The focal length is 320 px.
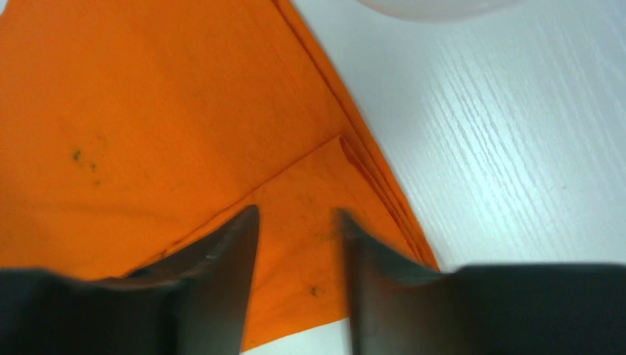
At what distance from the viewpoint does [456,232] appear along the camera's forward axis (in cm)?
18.7

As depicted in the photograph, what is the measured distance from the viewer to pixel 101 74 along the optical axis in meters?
0.23

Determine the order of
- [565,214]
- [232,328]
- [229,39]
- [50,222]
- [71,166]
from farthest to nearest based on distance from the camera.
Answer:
[50,222] → [71,166] → [229,39] → [565,214] → [232,328]

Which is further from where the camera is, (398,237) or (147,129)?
(147,129)

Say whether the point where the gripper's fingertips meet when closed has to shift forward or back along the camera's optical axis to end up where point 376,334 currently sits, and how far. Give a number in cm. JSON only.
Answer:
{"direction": "back", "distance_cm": 8.1}

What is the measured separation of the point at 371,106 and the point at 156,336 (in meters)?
0.15

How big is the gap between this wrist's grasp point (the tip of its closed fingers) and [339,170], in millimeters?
58

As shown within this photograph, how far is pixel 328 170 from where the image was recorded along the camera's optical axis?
19.9 centimetres

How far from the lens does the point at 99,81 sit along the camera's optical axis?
0.23 m

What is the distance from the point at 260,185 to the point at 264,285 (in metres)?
0.08

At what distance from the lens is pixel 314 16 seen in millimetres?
177

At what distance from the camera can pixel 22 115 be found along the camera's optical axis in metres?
0.27

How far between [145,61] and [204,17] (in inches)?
2.19

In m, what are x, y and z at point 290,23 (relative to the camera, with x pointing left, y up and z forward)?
(0.011, 0.088, 0.182)

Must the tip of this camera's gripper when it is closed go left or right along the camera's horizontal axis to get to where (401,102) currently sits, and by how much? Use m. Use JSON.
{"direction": "right", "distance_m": 0.057}

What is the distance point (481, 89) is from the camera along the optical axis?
16.3 cm

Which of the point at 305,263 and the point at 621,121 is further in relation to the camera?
the point at 305,263

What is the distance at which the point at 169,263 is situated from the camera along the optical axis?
81 millimetres

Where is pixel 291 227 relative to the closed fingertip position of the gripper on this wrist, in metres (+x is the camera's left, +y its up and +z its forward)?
(0.006, -0.018, 0.069)

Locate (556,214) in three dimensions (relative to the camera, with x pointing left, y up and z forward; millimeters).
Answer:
(-132, -21, 168)

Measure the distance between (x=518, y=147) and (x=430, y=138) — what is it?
0.146 ft

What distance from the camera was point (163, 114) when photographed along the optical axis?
0.23m

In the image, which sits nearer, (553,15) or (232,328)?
(232,328)

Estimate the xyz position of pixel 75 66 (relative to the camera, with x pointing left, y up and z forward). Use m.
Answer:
(0.177, 0.082, 0.236)

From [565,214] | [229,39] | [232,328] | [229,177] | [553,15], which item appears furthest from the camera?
[229,177]

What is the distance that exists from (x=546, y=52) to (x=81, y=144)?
0.32m

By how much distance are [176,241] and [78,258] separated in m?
0.12
